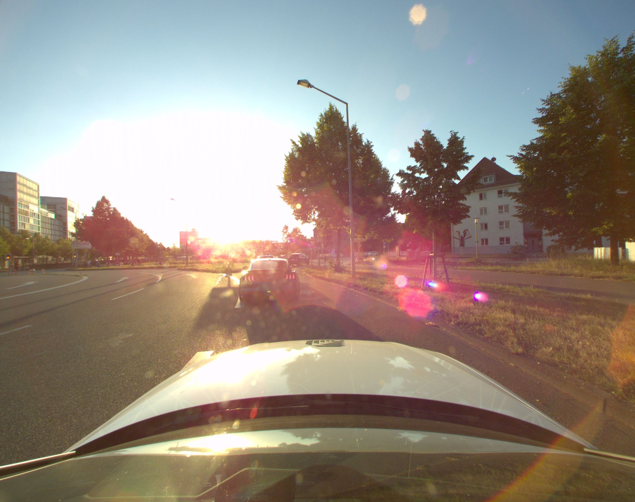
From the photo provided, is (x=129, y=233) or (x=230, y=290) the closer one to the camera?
(x=230, y=290)

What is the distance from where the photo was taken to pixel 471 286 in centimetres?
859

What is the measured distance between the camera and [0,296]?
963 centimetres

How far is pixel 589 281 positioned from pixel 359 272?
34.1 ft

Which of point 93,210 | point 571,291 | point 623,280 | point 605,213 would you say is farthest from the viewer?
point 93,210

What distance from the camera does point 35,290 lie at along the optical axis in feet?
37.0

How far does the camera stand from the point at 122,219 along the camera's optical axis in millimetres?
51710

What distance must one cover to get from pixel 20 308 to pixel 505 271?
64.6ft

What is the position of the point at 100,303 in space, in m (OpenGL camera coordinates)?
(-7.19, -1.73, -7.70)

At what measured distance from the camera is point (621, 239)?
11975mm

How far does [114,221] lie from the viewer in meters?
50.0

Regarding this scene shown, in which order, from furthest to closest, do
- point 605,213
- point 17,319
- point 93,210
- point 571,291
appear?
point 93,210 → point 605,213 → point 571,291 → point 17,319

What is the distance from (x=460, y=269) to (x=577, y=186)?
21.3 ft

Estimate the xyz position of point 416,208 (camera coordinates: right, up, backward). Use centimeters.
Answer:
(340, 144, -856)

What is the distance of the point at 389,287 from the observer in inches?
348

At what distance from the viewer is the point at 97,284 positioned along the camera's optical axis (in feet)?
43.4

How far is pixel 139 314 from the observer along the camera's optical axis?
20.2 ft

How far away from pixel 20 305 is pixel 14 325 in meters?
3.61

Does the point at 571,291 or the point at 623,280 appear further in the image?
the point at 623,280

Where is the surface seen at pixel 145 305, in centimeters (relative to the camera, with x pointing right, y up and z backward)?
(-542, -168, -729)

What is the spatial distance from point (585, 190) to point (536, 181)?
1647 millimetres

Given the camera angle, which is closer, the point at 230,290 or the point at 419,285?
the point at 419,285

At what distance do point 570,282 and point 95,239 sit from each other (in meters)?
67.0
